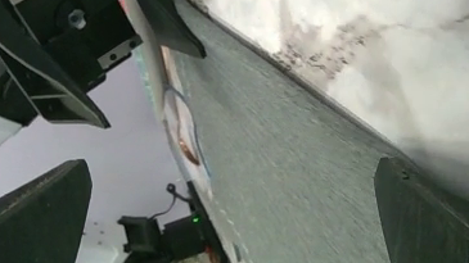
[request] Distance of the grey cloth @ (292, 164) from the gripper fingertips, in cm? Answer in a sentence.
[reply] I'd put it at 10.1 cm.
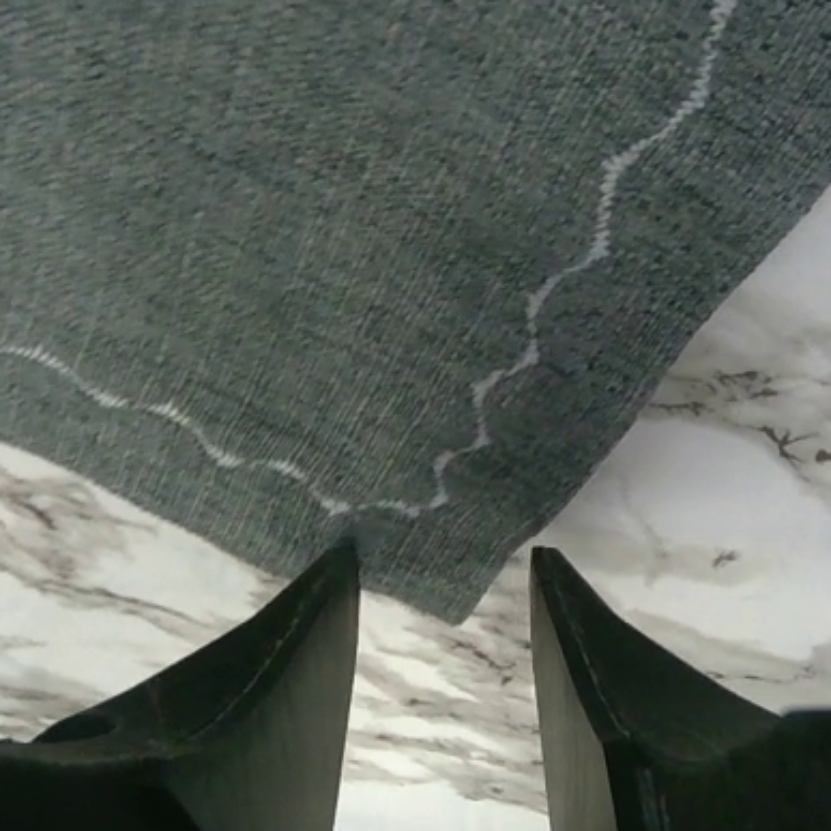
[request] Distance of the stitched grey cloth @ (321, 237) from the gripper fingertips, in cm? Answer in a sentence.
[reply] I'd put it at 6.1 cm.
